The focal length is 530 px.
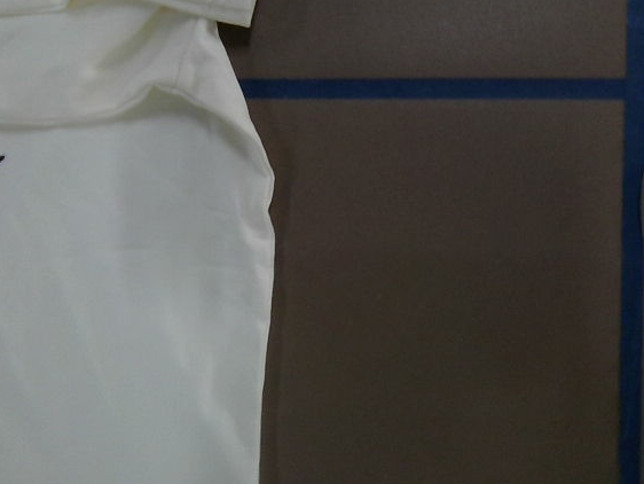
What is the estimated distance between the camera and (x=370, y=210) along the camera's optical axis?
25.3 cm

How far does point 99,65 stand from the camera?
267mm

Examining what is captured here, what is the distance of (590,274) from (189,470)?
21.1cm

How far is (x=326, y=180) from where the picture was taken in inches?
10.06

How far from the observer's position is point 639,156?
0.240 m

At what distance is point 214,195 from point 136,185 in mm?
40

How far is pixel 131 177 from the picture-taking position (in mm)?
264

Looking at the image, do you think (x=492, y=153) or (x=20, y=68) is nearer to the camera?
(x=492, y=153)

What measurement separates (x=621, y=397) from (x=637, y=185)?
0.318 feet

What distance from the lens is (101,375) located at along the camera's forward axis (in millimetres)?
264

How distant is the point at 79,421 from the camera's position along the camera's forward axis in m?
0.266

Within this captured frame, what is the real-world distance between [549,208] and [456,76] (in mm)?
76

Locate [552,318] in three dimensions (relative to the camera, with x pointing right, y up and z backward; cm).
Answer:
(10.6, -3.5, -24.4)

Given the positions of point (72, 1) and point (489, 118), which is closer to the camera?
point (489, 118)

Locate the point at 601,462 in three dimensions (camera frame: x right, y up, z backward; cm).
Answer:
(12.7, -10.0, -24.1)

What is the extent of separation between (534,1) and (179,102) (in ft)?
0.580

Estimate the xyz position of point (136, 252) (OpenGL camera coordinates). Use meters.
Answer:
(-0.091, -0.005, -0.262)

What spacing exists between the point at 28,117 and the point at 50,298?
0.093 metres

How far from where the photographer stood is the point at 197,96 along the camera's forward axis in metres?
0.255

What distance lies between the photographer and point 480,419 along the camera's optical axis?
247mm
